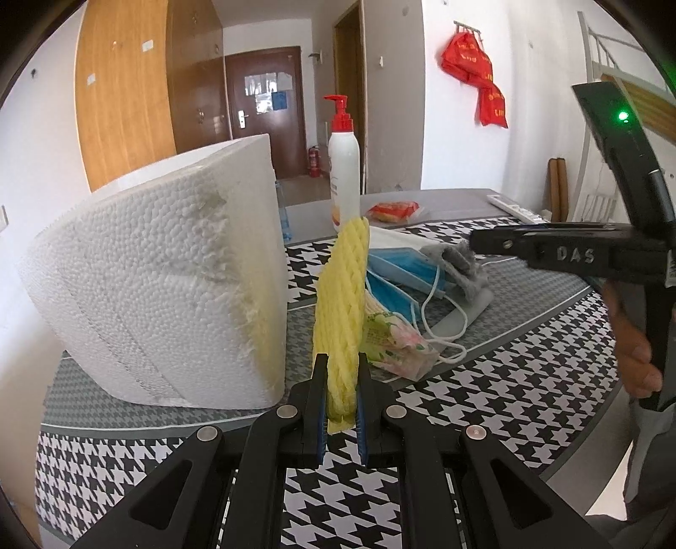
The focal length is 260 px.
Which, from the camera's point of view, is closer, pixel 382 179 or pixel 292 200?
pixel 382 179

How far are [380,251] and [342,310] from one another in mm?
156

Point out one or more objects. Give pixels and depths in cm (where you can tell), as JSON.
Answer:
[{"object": "foam box", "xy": [169, 286], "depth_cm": 9.5}, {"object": "yellow foam net", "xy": [342, 295]}]

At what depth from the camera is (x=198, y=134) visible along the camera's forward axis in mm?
2486

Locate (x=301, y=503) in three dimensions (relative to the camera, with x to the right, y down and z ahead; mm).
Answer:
(-24, 128, 119)

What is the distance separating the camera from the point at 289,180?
10.995 feet

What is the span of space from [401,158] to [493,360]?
155.6 centimetres

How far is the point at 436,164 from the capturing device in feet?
4.143

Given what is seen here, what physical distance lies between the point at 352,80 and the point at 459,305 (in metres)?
2.732

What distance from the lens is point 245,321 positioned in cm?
11.7

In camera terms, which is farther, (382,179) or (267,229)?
(382,179)

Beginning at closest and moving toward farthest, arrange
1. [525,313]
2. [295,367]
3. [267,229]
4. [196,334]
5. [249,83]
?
1. [196,334]
2. [267,229]
3. [295,367]
4. [525,313]
5. [249,83]

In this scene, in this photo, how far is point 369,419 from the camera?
0.249 feet

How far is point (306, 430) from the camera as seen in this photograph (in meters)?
0.072

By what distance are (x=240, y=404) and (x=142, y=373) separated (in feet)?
0.242

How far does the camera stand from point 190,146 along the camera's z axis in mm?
2546

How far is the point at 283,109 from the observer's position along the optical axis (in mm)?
2836

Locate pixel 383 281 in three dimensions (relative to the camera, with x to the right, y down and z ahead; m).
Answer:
(0.039, -0.011, 0.229)
